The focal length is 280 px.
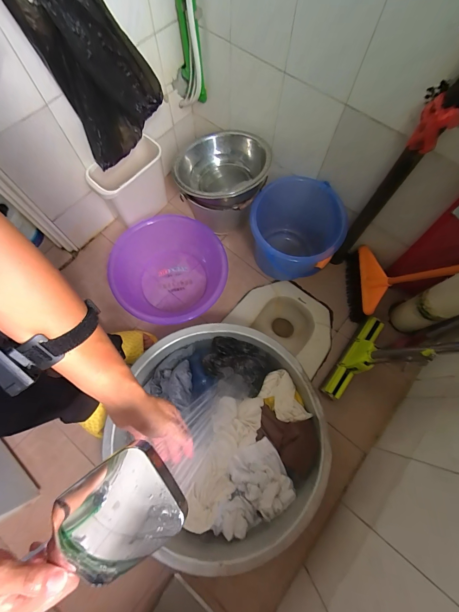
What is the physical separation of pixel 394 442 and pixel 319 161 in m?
0.93

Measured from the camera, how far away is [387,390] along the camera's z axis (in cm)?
99.5

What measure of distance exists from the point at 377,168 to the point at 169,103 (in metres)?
0.78

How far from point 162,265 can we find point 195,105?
26.04 inches

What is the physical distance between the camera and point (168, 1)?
0.80 meters

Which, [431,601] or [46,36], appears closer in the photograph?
[431,601]

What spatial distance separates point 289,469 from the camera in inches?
32.12

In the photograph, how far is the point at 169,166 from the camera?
1.22m

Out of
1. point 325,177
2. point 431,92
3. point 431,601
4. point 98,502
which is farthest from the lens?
point 325,177

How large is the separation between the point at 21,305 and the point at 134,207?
93.3cm

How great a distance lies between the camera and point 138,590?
793mm

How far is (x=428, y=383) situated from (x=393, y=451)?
0.25 m

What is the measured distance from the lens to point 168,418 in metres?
0.39

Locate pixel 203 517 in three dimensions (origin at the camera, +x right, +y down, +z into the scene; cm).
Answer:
(-7.1, 57.3, 76.0)

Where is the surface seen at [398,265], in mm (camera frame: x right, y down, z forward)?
(589, -140, 975)

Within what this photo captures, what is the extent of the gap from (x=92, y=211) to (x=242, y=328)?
0.73 m

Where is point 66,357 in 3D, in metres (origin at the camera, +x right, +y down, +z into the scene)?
(-0.176, 0.056, 0.302)

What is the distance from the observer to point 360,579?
61.0 centimetres

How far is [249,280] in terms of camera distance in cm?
114.8

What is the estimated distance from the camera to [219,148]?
3.524ft

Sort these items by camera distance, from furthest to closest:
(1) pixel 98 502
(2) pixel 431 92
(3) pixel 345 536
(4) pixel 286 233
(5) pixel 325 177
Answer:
(4) pixel 286 233
(5) pixel 325 177
(3) pixel 345 536
(2) pixel 431 92
(1) pixel 98 502

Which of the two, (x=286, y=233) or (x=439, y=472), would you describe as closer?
(x=439, y=472)

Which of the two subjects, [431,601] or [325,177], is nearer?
[431,601]
